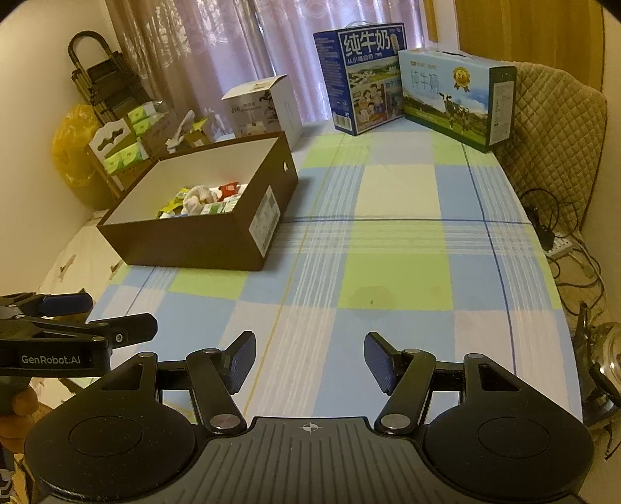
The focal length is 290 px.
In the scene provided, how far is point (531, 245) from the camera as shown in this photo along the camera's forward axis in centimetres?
35.1

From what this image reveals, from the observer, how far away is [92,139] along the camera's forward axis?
1157 mm

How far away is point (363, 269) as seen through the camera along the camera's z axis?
40.0cm

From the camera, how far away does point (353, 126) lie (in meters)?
0.657

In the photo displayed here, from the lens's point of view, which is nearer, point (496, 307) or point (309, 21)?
point (496, 307)

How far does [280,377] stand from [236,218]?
206mm

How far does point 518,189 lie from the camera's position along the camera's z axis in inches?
27.09

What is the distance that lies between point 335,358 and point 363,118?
592 millimetres

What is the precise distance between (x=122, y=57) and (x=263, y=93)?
1895 mm

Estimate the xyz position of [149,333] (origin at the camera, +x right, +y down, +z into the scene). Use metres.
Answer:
(-0.109, 0.044, 0.173)

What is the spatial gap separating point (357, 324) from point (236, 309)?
17.1 centimetres

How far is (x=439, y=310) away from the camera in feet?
1.078

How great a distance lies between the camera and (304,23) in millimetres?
1139

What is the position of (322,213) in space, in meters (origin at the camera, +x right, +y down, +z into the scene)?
(0.022, -0.097, 0.501)

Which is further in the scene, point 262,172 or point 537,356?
point 262,172

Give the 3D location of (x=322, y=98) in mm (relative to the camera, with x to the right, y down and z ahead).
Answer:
(72, -978, 1461)

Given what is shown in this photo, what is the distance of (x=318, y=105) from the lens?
4.974ft

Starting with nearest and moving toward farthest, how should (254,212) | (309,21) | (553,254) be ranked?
(254,212)
(553,254)
(309,21)

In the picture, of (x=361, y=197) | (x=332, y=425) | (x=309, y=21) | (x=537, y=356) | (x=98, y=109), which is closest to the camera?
(x=332, y=425)

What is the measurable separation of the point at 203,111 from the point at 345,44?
5.016ft

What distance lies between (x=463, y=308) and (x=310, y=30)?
1.584 meters

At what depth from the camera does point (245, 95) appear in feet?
1.863
